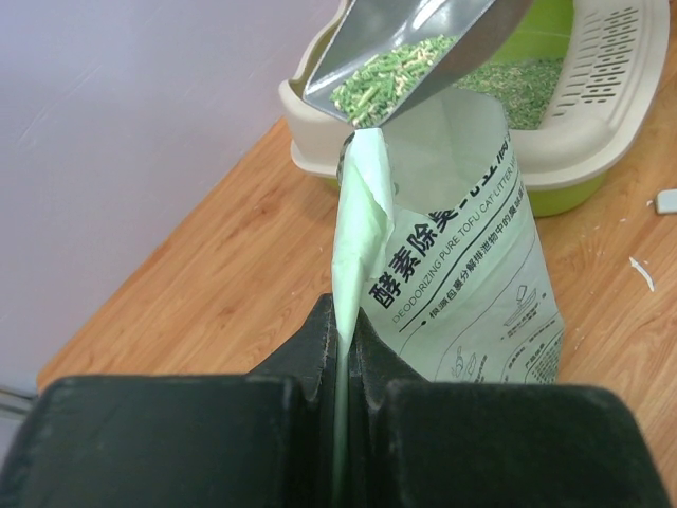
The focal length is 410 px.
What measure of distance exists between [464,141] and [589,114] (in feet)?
0.691

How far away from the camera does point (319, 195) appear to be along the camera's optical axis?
1.871ft

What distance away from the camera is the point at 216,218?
653 millimetres

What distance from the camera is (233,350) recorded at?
48.9 centimetres

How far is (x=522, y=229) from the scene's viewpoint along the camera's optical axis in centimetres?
20.5

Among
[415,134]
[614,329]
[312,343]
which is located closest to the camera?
[312,343]

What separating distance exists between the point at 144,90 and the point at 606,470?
2.212 ft

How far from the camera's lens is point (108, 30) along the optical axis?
1.710 feet

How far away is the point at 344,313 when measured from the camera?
11.1 centimetres

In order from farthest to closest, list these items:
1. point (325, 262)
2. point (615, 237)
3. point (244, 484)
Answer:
point (325, 262) > point (615, 237) > point (244, 484)

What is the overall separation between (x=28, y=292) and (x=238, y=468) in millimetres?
724

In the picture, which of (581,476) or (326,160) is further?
(326,160)

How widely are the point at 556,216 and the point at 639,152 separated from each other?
9.9 centimetres

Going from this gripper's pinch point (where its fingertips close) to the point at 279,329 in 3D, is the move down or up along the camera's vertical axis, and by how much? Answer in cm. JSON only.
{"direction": "down", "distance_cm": 6.4}

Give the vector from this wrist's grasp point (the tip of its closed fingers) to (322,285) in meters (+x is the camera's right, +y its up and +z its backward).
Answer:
(-0.026, -0.013, -0.333)

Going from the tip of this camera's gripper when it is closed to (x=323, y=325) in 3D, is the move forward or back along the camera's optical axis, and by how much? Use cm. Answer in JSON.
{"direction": "back", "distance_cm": 3.6}

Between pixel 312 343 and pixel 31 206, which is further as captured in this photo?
pixel 31 206

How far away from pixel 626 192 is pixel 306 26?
559mm

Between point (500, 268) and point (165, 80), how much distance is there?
575 mm

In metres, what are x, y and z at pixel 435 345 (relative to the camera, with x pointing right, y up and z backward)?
(0.041, -0.040, -0.188)

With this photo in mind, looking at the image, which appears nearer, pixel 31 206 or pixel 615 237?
pixel 615 237

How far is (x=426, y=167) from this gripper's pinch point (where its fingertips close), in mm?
69

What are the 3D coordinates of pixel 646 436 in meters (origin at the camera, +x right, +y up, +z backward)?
(0.206, -0.122, -0.278)

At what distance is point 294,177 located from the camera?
0.618m

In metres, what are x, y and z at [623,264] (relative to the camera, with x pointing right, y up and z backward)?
(0.234, -0.005, -0.344)

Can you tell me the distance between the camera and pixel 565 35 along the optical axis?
47.5cm

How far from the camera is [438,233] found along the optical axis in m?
0.170
